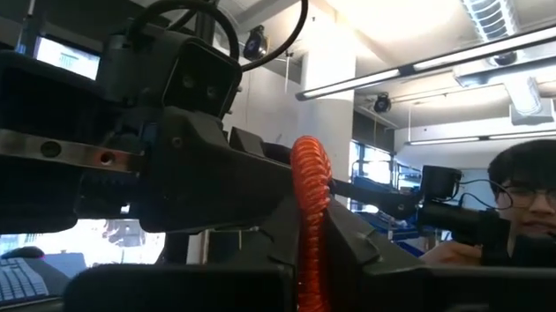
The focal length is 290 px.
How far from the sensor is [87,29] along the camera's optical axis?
257.6 centimetres

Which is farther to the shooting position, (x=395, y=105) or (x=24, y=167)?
(x=395, y=105)

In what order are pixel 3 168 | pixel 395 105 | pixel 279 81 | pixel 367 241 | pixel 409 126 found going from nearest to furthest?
pixel 367 241
pixel 3 168
pixel 279 81
pixel 395 105
pixel 409 126

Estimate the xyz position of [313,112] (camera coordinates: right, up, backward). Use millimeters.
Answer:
(407, 498, -3274)

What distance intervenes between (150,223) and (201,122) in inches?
2.10

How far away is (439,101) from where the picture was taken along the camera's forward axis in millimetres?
3973

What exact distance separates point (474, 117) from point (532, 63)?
1675 mm

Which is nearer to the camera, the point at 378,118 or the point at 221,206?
the point at 221,206

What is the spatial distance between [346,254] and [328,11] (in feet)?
9.781

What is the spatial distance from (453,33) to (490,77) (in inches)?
24.11

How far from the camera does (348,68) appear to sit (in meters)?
3.001

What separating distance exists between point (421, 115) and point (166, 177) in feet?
15.760

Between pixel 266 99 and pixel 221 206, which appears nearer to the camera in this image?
pixel 221 206

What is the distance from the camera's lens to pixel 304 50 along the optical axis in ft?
10.227

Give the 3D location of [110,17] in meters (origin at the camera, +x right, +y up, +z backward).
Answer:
(-1.583, 1.313, -2.690)

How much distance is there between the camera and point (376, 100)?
4147 millimetres

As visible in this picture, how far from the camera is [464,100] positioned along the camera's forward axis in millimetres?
3878

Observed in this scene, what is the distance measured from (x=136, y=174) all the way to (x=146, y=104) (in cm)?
4.4

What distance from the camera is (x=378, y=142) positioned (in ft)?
15.047

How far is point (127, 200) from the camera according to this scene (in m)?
0.138

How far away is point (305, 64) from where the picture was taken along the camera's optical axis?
3109 mm

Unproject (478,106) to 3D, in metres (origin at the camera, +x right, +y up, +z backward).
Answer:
(2.761, 0.686, -3.884)

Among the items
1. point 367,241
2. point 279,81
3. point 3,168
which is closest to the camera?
point 367,241
